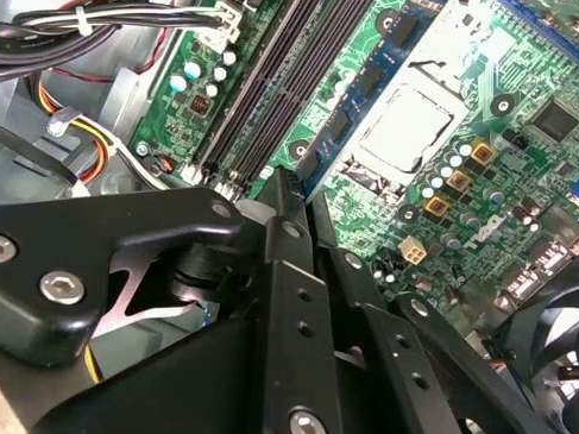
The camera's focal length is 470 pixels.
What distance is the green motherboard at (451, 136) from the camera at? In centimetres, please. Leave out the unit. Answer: 25.6
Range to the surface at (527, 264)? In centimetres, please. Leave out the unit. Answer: 29.8
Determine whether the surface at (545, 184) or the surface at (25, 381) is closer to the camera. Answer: surface at (25, 381)
